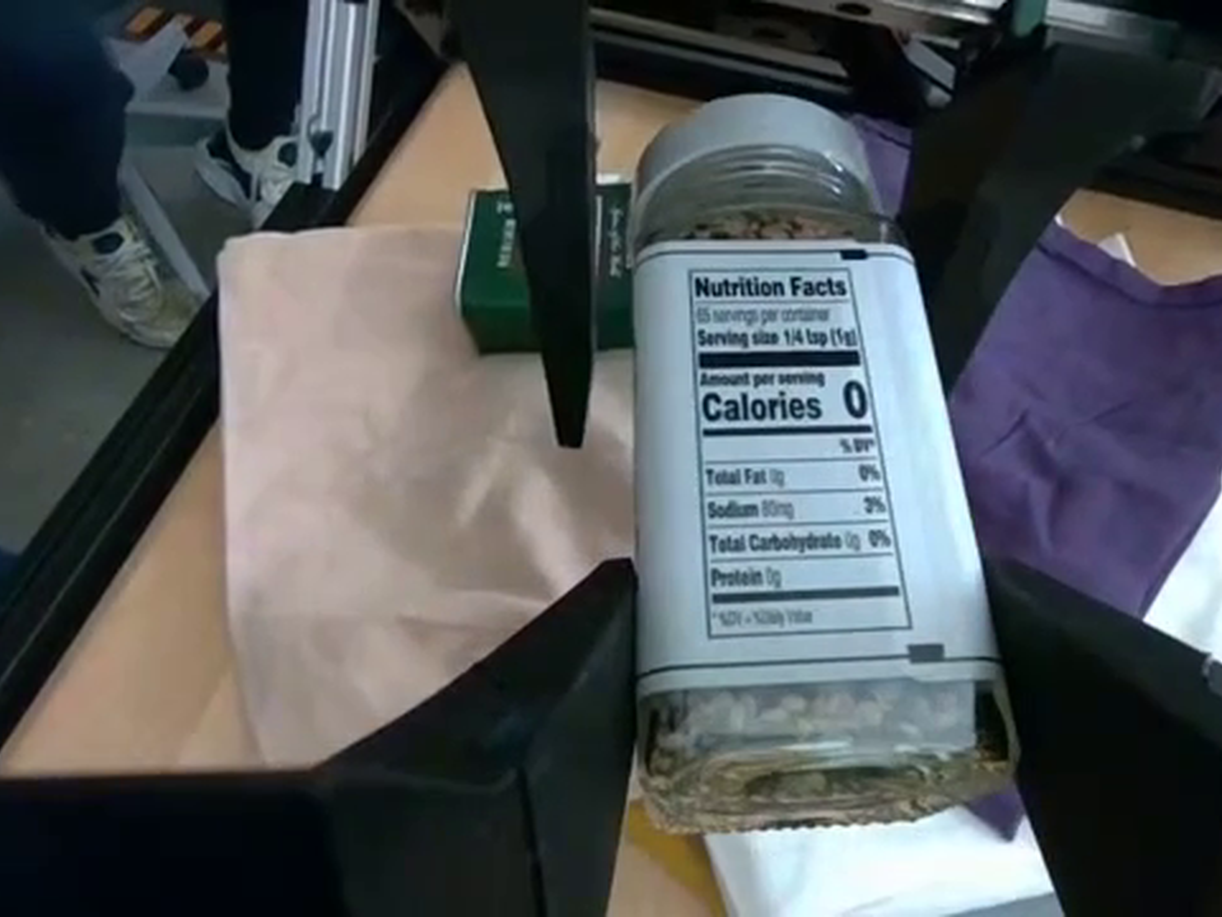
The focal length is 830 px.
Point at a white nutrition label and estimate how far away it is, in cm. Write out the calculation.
Position in the image: (800, 538)
Opposite edges: (702, 455), (880, 446)
Apparent span = √((880 - 702)² + (455 - 446)²) = 178 px
True span ≈ 2.1 cm
Distance from the camera = focal length · true span / apparent span = 830 · 2.1 / 178 = 9.8 cm
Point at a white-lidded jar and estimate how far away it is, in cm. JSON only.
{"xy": [818, 683], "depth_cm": 8.7}
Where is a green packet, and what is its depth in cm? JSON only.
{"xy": [490, 289], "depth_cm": 28.4}
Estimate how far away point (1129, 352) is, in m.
0.313
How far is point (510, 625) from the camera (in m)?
0.233
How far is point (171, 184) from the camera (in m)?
1.248
